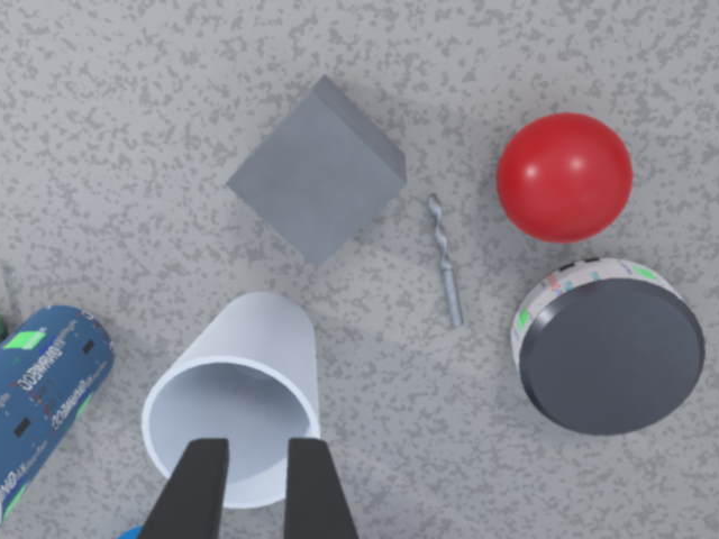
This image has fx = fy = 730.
Say which is nearer to the lens: the cup at 240,395 or the block at 320,173.

The block is closer.

Say which is nearer to the lens: the ball at 564,177 or the spot at pixel 75,74.

The ball at 564,177 is closer.

Say which is nearer to the lens: the spot at pixel 507,353 or the spot at pixel 569,47.

The spot at pixel 569,47 is closer.

Give me the range from the camera to the spot at pixel 427,231.

Roughly 365 mm from the viewpoint.

distance the ball at 564,177 and the block at 320,173

98 mm or so.

does the spot at pixel 469,180 sit further than 550 mm away from the lens
Return a boolean.

false

Estimate how far from the lens the spot at pixel 665,8 is.

I'd say 322 mm.

Depth reading at the spot at pixel 330,230?

310 mm.

